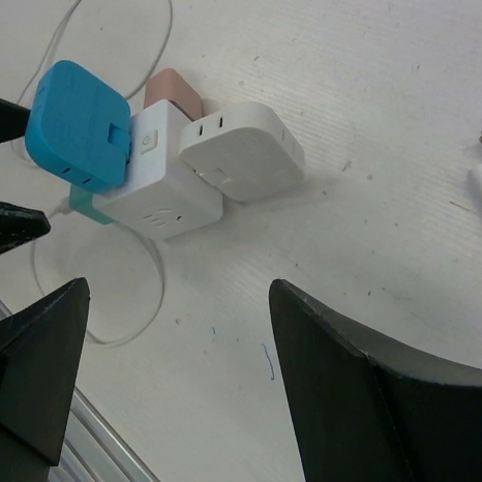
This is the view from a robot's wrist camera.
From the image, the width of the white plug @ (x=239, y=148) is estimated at 6 cm.
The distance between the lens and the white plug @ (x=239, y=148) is 21 cm.
